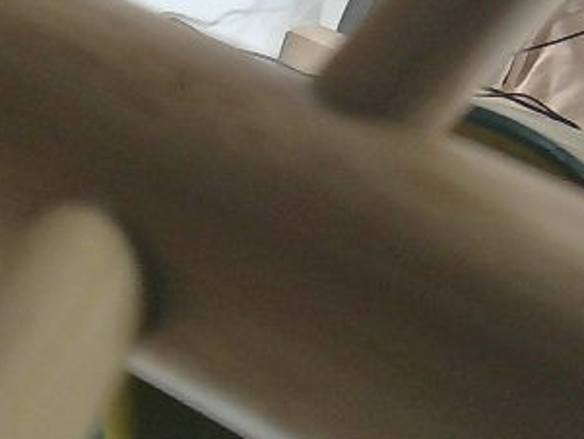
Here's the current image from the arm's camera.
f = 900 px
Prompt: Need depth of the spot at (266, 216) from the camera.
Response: Roughly 7.1 cm

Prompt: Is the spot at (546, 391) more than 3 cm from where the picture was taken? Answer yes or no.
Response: Yes

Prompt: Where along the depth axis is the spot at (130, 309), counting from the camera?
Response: Roughly 7.4 cm

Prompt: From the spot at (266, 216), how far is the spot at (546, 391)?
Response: Roughly 2.5 cm

